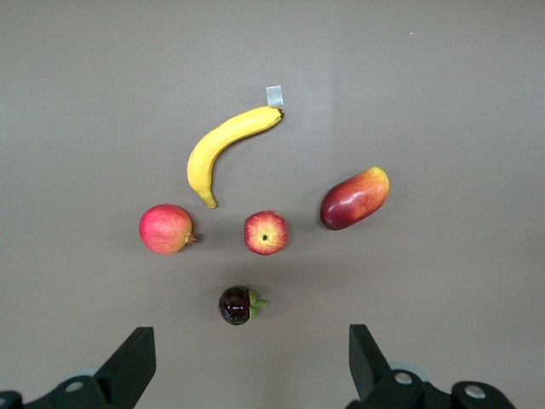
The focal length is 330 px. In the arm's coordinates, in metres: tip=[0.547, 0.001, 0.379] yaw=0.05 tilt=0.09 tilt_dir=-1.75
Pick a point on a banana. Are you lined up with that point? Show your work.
Banana: at (254, 121)
Spot straight below the gripper: (273, 206)
Gap right in the picture ≈ -0.024 m
Gap up in the picture ≈ 0.133 m
Picture right, in the arm's axes = (cos(yaw), sin(yaw)) = (cos(0.05), sin(0.05)) = (0.999, 0.050)
Picture up, in the arm's axes = (-sin(yaw), cos(yaw)) = (-0.050, 0.999)
Move = gap right · picture right + gap up · picture up = -0.024 · (0.999, 0.050) + 0.133 · (-0.050, 0.999) = (-0.031, 0.132) m
Goal = tip + move = (0.547, 0.001) + (-0.031, 0.132) = (0.516, 0.133) m
Length of the move = √((-0.031)² + 0.132²) = 0.136 m
Lined up (within 0.02 m)? 0.136 ≥ 0.02, so no
